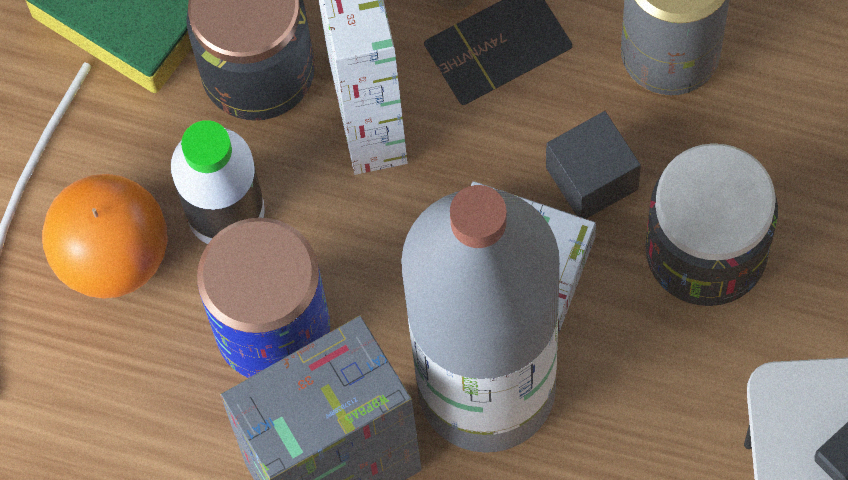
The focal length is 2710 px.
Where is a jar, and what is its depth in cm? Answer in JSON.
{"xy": [711, 224], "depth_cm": 165.6}
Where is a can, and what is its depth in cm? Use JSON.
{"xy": [261, 293], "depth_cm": 163.7}
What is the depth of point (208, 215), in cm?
171.1
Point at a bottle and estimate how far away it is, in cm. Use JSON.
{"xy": [483, 317], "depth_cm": 148.3}
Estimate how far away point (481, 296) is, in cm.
147.3
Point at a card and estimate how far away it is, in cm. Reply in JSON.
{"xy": [496, 46], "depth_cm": 180.7}
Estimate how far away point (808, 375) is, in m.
1.585
